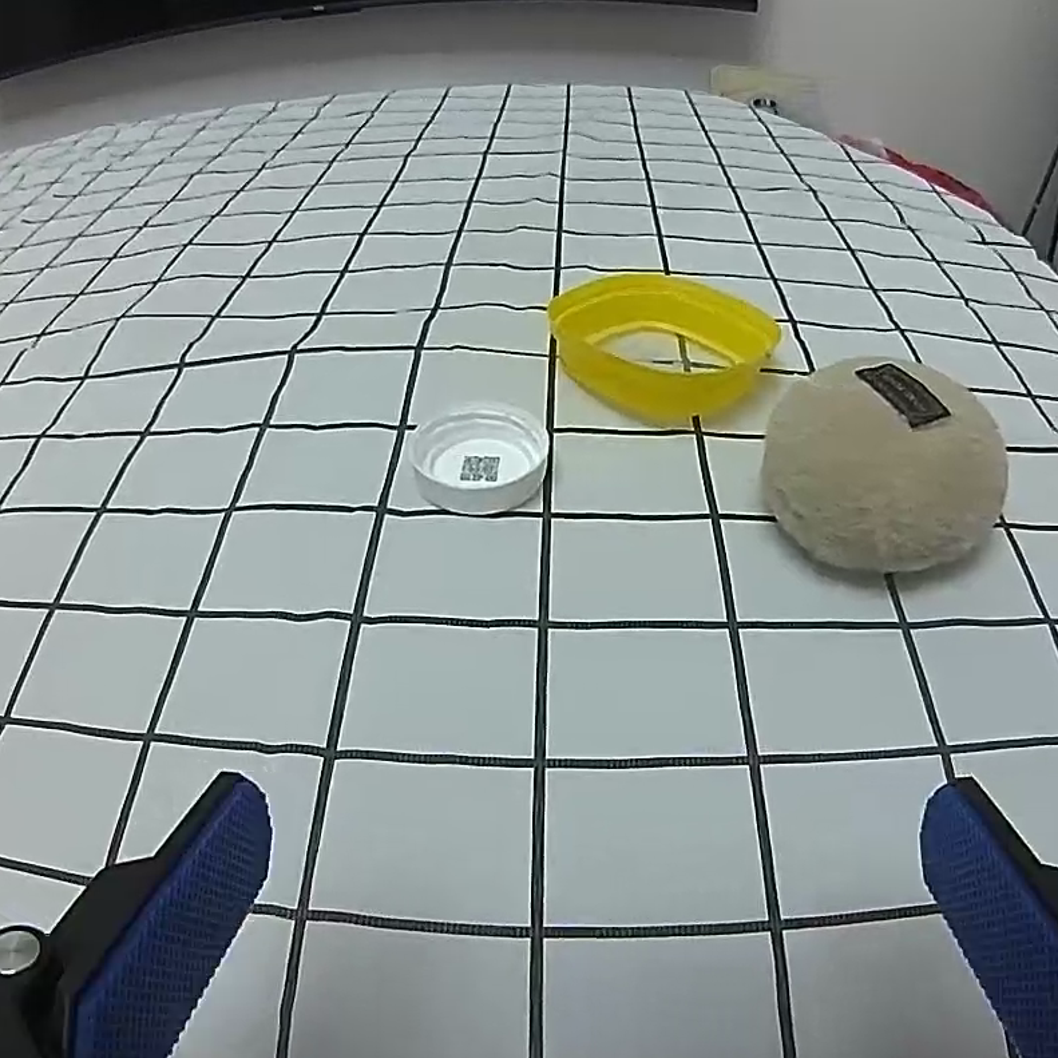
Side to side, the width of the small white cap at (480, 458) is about 4 centimetres.
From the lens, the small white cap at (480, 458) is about 24 centimetres away.
